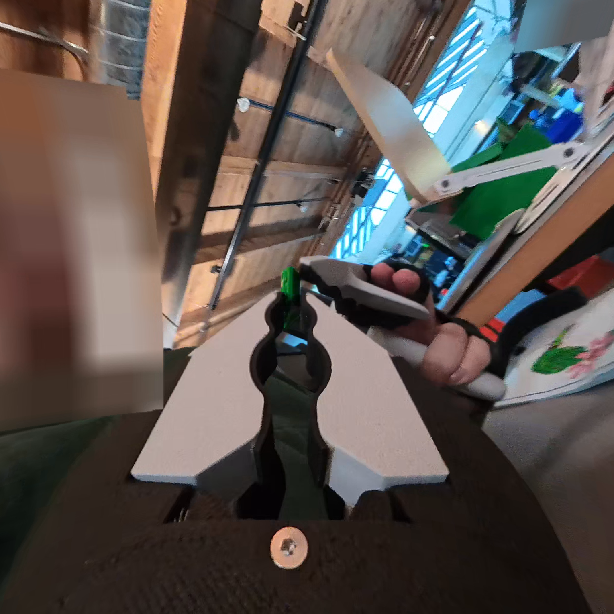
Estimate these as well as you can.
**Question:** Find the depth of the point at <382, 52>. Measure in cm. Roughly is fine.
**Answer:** Roughly 484 centimetres

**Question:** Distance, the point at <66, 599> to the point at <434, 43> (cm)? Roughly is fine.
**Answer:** Roughly 675 centimetres

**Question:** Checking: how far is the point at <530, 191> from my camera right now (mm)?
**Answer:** Roughly 649 millimetres

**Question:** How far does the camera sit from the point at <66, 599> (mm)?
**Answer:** Roughly 41 millimetres

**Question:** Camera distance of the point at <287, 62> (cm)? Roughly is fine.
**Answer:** Roughly 354 centimetres

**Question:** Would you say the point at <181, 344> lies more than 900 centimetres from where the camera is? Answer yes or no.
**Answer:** No

